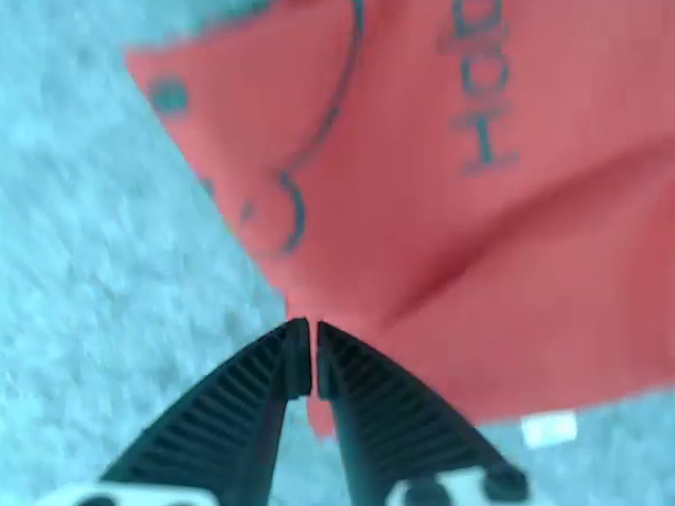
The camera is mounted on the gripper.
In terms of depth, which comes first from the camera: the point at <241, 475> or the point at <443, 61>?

That's the point at <241, 475>.

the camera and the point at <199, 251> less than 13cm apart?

No

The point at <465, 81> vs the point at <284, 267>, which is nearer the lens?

The point at <465, 81>, by the look of it.

